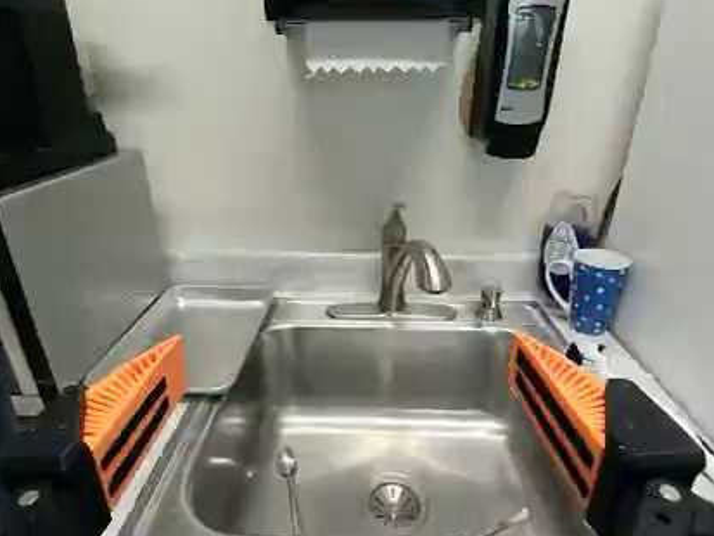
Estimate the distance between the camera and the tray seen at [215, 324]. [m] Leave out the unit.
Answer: 0.796
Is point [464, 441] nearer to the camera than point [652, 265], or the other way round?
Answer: point [652, 265]
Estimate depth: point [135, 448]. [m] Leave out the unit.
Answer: 0.140
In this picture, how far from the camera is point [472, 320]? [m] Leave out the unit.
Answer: 0.821
